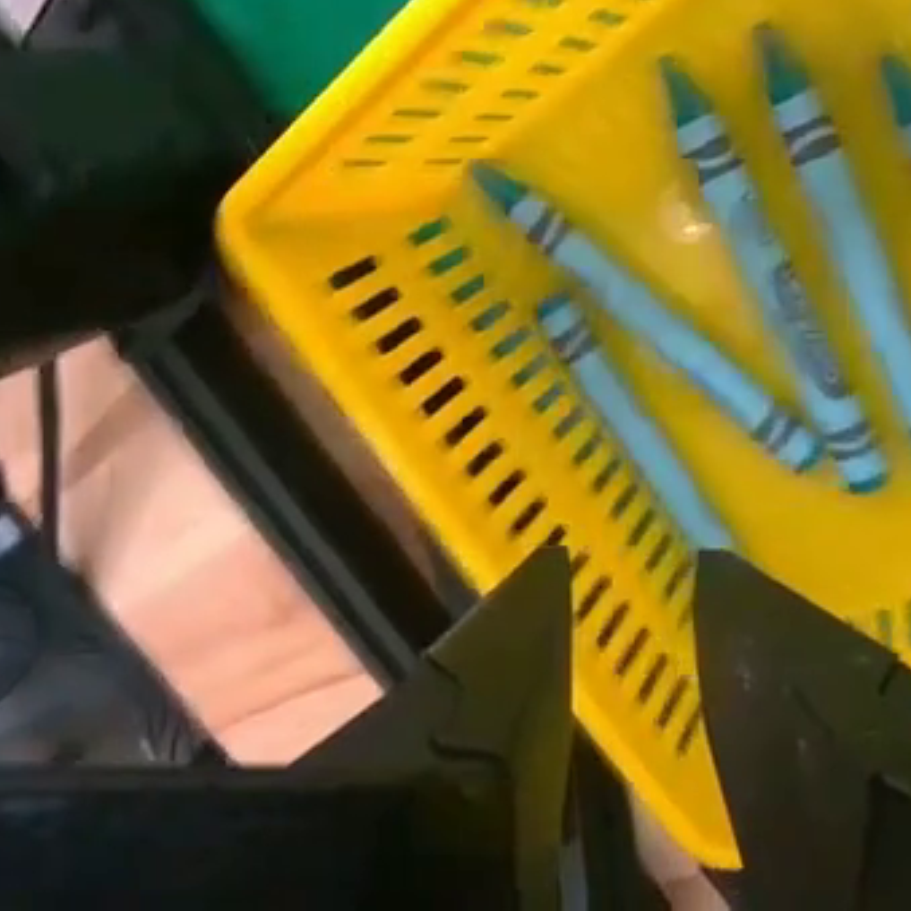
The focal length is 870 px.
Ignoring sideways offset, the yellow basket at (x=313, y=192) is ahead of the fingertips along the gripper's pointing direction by 5.5 cm.
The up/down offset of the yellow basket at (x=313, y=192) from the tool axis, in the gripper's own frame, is 4.4 cm up.
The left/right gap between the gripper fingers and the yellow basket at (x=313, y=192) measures 5.1 cm left.
